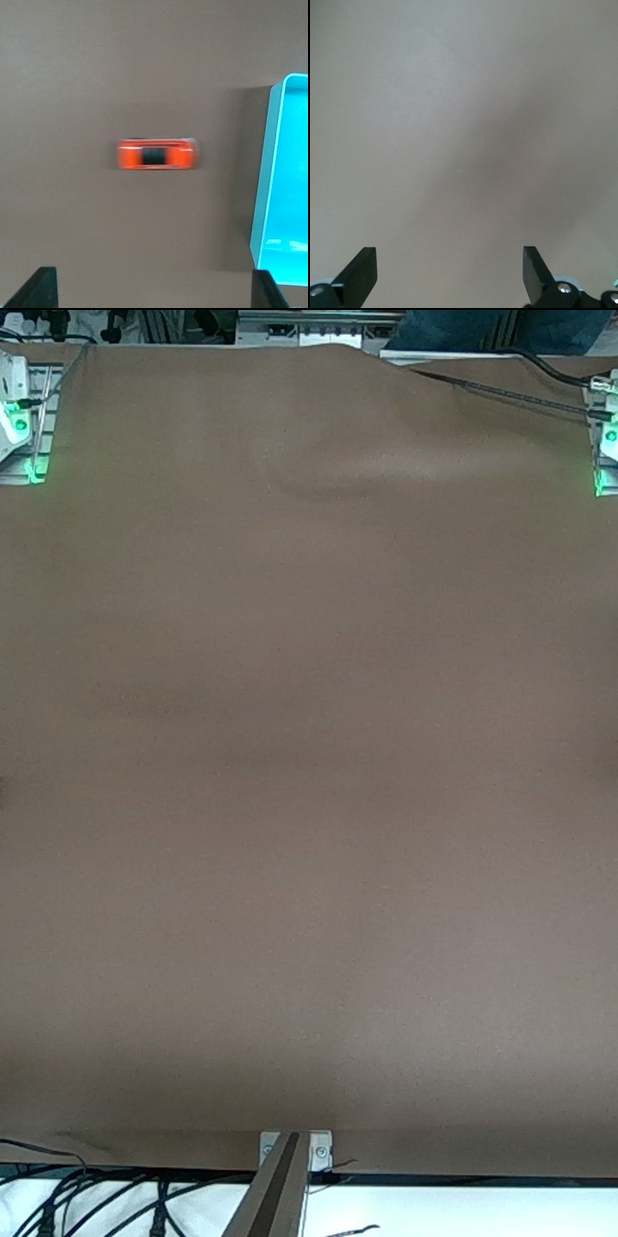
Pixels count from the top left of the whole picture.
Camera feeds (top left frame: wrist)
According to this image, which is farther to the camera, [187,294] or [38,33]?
[187,294]

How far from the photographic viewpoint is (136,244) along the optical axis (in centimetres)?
60.9

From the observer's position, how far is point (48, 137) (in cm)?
58.9

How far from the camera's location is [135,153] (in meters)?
0.540

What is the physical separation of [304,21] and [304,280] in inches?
16.52

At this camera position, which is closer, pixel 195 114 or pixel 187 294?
pixel 195 114

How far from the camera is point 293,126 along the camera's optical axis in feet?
1.834

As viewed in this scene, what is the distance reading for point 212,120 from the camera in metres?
0.566

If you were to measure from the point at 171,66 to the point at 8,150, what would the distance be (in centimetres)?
32.0

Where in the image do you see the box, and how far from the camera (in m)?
(266, 189), 0.503 m

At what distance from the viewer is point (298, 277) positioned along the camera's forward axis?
51.3cm

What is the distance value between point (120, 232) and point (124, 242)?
0.019m

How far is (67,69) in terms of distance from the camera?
56.9 cm

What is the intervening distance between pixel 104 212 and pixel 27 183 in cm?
14.5

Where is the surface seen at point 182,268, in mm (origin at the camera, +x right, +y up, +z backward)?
(53, -211, -610)

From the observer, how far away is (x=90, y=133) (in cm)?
58.3

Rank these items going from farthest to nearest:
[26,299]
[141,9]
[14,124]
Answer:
[14,124], [141,9], [26,299]

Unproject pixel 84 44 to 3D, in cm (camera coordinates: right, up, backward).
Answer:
(-11.5, 18.3, -56.1)
